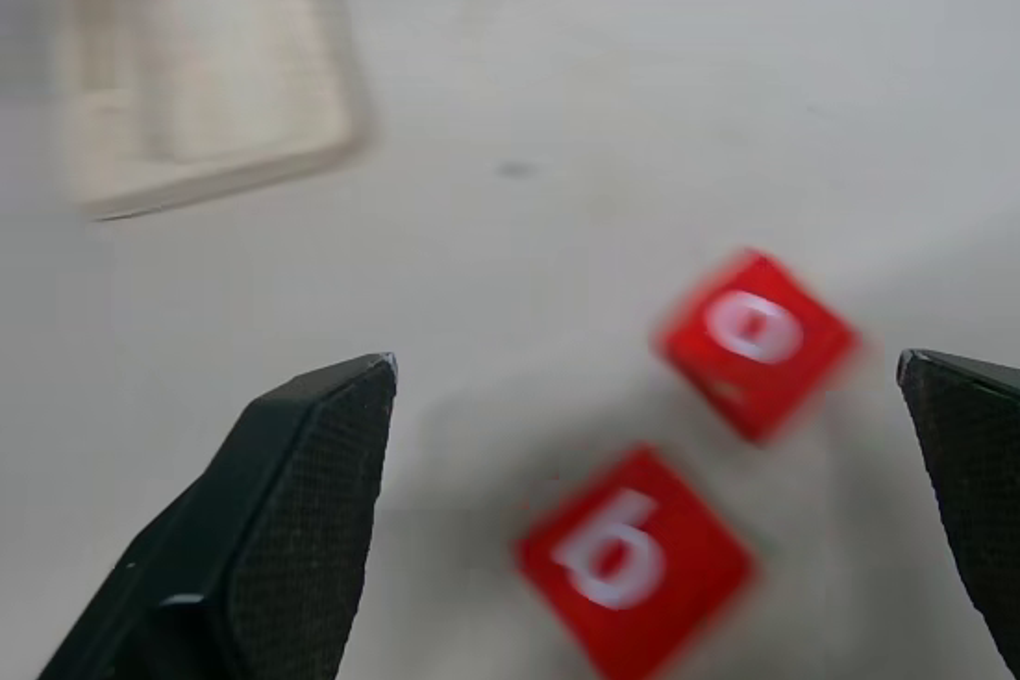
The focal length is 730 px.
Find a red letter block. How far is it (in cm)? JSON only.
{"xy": [756, 343], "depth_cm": 14.4}
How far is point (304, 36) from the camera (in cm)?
19.1
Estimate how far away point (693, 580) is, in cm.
11.8
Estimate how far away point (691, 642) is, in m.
0.116
